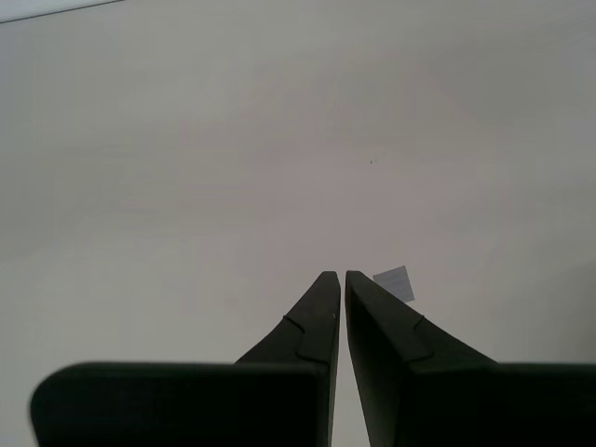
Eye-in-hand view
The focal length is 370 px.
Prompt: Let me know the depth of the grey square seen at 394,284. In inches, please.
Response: About 10.0 in from the camera.

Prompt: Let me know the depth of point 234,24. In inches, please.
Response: About 11.3 in from the camera.

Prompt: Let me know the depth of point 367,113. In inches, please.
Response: About 10.9 in from the camera.

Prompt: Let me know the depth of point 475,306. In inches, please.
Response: About 9.8 in from the camera.

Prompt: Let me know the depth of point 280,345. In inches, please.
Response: About 2.4 in from the camera.

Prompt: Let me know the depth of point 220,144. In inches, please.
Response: About 10.8 in from the camera.

